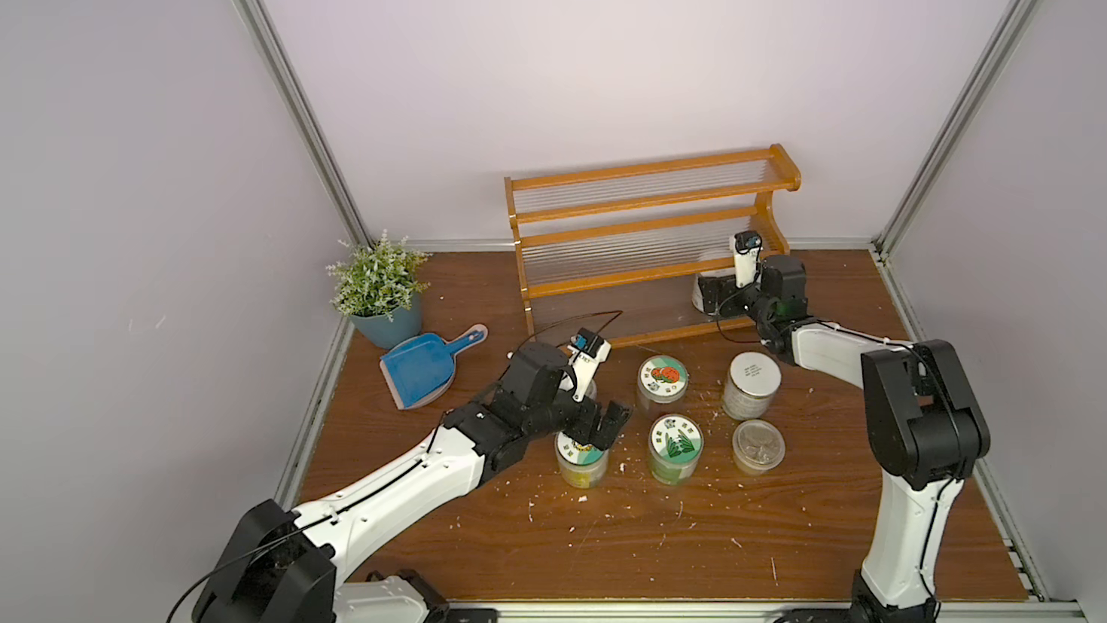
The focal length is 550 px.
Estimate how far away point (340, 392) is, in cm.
101.7
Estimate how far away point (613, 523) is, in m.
0.853
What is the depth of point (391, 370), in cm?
103.6
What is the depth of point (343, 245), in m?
0.990
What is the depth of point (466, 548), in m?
0.831
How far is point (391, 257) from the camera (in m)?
0.952
